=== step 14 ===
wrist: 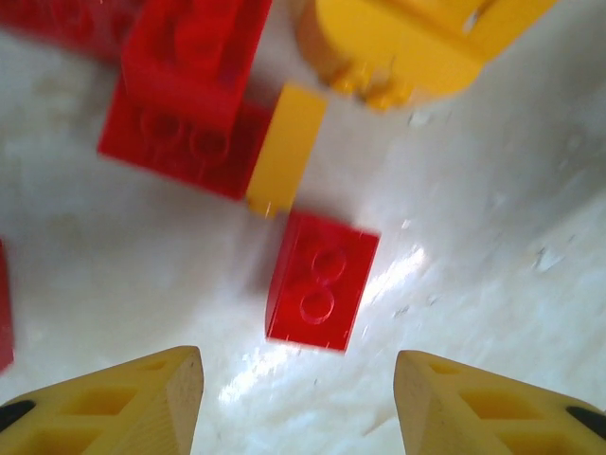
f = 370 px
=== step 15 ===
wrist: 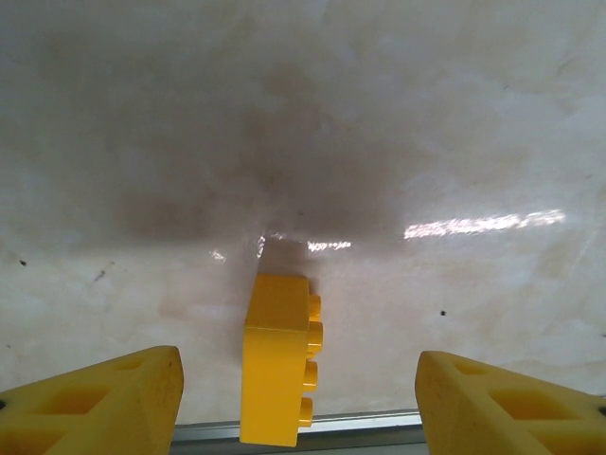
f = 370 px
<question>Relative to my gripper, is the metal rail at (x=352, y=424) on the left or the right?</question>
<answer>right</answer>
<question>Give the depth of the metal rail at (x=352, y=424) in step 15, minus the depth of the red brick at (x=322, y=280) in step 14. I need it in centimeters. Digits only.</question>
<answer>2.3</answer>
